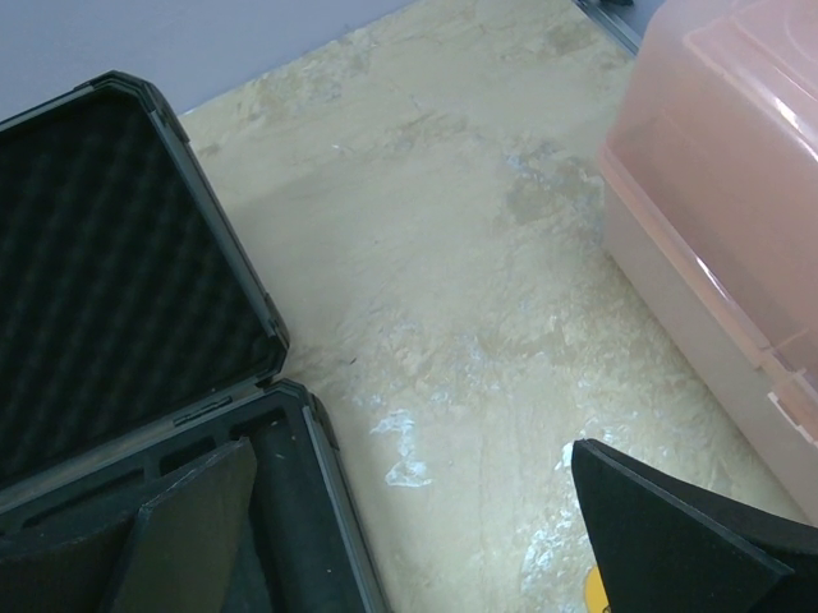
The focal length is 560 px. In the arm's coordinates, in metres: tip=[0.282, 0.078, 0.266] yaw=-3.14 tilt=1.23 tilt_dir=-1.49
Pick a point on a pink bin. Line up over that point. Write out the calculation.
Pink bin: at (779, 152)
Spot straight below the gripper: (495, 541)
Gap right in the image ≈ 0.144 m
Gap up in the image ≈ 0.128 m
Image right, in the arm's axes = (cos(yaw), sin(yaw)) = (cos(-3.14), sin(-3.14)) = (-1.000, -0.002)
Image up, in the arm's axes = (-sin(yaw), cos(yaw)) = (0.002, -1.000)
Move = gap right × image right + gap up × image up = 0.144 × (-1.000, -0.002) + 0.128 × (0.002, -1.000) = (-0.144, -0.128) m
New position = tip + move = (0.282, 0.078) + (-0.144, -0.128) = (0.138, -0.050) m
Length of the move = √((-0.144)² + (-0.128)²) = 0.193 m
Lined up already (within 0.02 m)? 0.193 ≥ 0.02, so no
